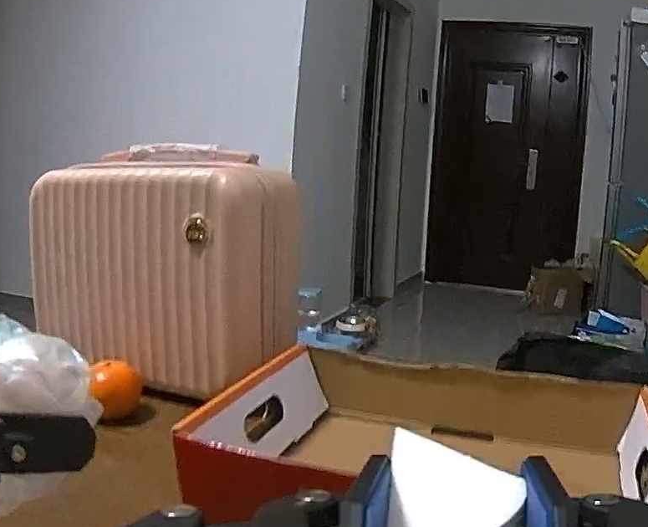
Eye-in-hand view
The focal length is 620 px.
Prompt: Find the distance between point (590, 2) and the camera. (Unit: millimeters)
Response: 4148 millimeters.

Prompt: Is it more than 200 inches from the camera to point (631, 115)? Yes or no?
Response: No.

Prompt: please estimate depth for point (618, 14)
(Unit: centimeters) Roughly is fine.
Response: 408 centimeters.

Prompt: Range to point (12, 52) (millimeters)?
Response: 3646 millimeters.

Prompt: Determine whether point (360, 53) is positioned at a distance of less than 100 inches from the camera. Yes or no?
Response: No.

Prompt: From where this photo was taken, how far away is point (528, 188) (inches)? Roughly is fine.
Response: 181 inches.

